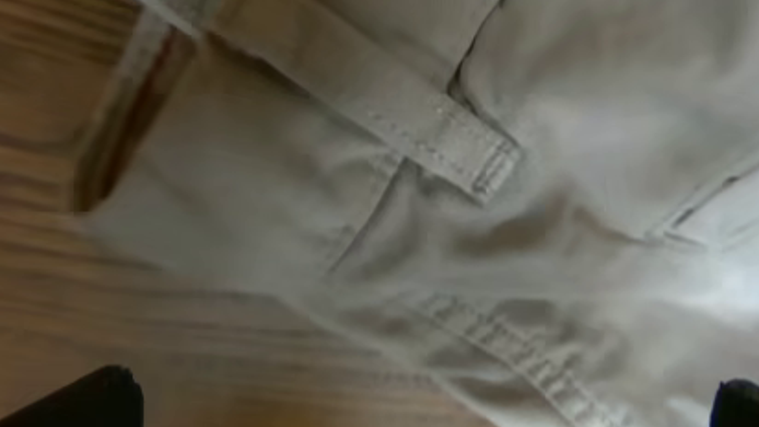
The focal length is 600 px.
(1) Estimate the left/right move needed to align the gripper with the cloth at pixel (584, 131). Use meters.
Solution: 0.028 meters right
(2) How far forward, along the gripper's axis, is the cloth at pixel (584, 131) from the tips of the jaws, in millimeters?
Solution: 29 millimeters
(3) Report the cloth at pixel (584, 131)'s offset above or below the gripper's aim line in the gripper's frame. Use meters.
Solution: 0.035 meters up
